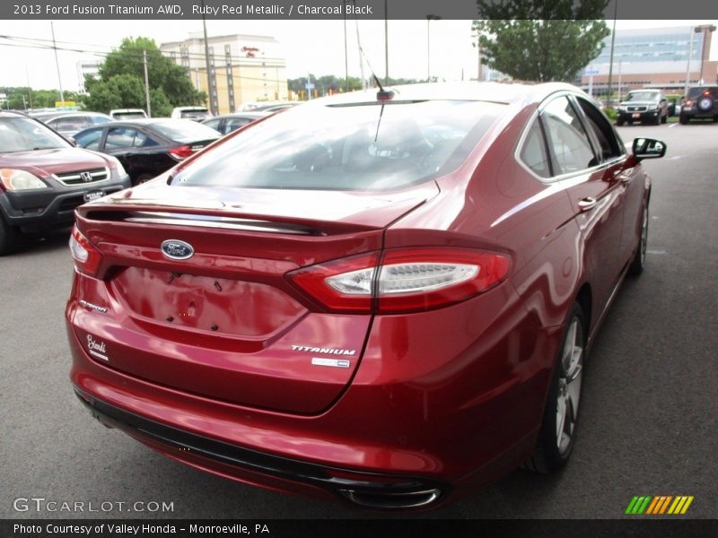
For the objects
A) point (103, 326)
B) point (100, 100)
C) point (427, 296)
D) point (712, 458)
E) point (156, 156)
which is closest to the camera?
point (427, 296)

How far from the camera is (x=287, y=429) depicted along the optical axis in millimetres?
1864

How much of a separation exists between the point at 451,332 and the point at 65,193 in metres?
6.46

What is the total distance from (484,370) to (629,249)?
2820 mm

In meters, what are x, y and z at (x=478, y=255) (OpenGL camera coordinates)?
(0.36, 0.04, -1.89)

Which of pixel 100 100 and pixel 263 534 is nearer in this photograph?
pixel 263 534

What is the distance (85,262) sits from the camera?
230 centimetres

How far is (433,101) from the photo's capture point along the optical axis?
9.47 ft

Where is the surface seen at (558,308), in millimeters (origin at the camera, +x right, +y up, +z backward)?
(714, -140, -2246)

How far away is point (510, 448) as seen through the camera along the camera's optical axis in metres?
2.03

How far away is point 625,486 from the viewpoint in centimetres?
251

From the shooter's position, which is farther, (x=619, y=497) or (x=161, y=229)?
(x=619, y=497)

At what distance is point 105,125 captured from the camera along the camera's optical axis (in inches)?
424

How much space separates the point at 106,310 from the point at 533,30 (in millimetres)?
31621

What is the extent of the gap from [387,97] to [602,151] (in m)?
1.45

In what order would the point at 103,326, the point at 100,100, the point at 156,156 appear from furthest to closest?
the point at 100,100 → the point at 156,156 → the point at 103,326

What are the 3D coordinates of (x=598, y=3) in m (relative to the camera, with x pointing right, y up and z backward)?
(11.22, 12.48, -29.45)

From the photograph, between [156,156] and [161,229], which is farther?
[156,156]

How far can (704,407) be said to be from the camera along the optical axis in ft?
10.2

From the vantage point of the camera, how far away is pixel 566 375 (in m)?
2.56

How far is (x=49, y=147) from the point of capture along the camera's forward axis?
8031 mm

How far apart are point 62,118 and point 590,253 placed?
23.5 metres

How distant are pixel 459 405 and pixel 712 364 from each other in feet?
8.30
